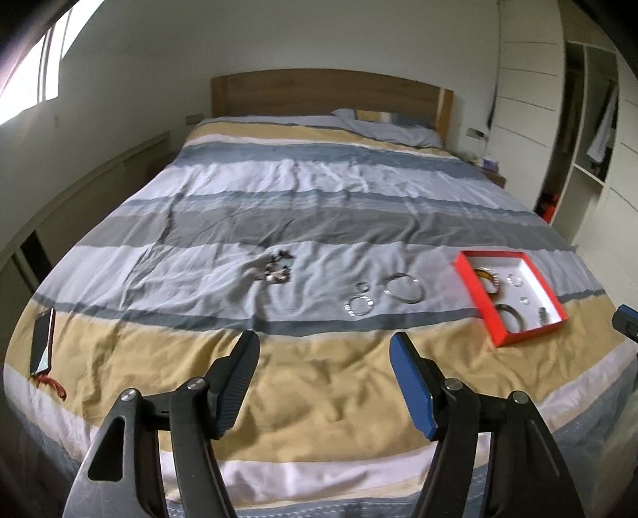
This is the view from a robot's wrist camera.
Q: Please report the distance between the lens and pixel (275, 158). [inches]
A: Estimated at 37.0 inches.
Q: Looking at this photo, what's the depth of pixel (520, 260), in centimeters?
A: I'd estimate 45.3 centimeters.
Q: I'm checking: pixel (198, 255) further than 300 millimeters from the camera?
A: Yes
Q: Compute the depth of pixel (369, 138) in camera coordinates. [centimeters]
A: About 136.3 centimeters from the camera.
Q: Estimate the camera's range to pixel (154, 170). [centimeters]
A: 147.4 centimeters or so.
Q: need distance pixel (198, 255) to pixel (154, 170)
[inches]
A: Close to 66.8 inches.
